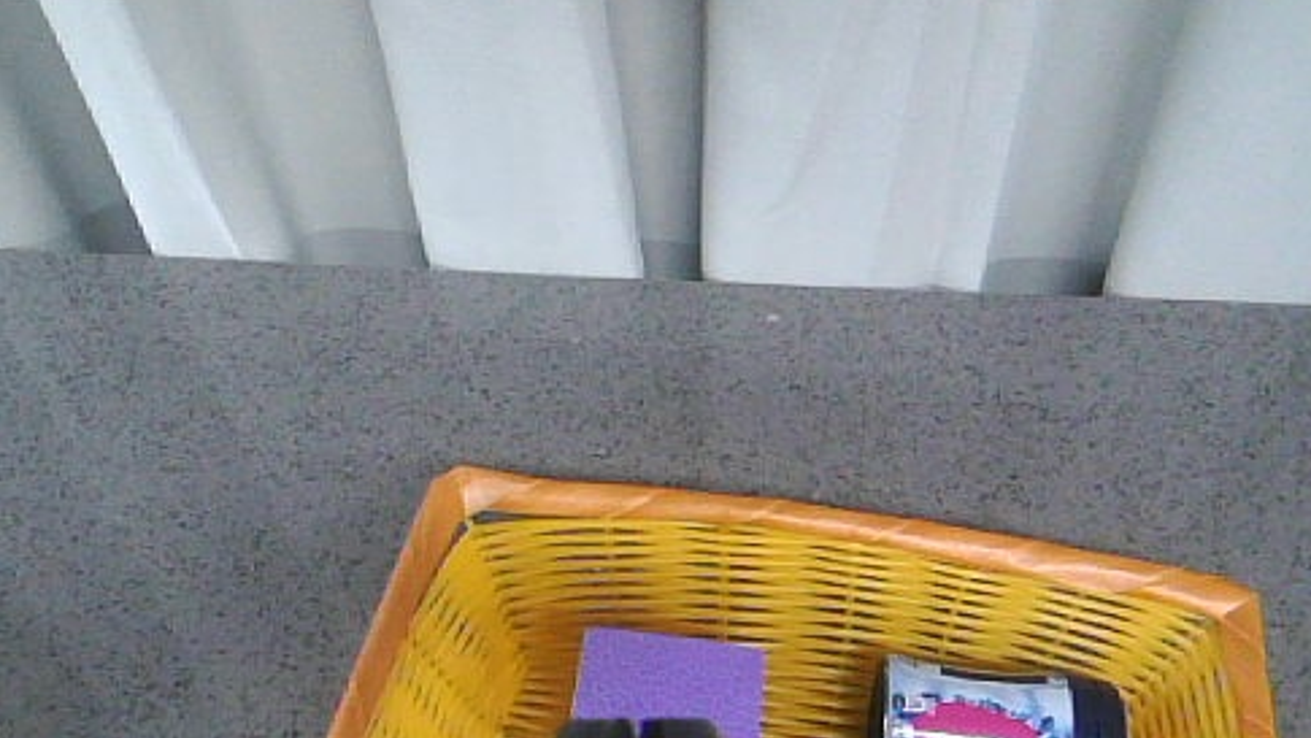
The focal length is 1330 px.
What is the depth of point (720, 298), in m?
0.603
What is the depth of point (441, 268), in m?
0.622
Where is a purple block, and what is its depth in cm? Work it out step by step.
Pixel: (639, 674)
Edges: (576, 689), (760, 718)
Size in the image = √((760 − 576)² + (718 − 689)²) = 186 px
Physical size ≈ 5.9 cm
Distance from the camera = focal length × physical size / size in the image = 1330 × 5.9 / 186 = 42.2 cm
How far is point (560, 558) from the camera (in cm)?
47.8
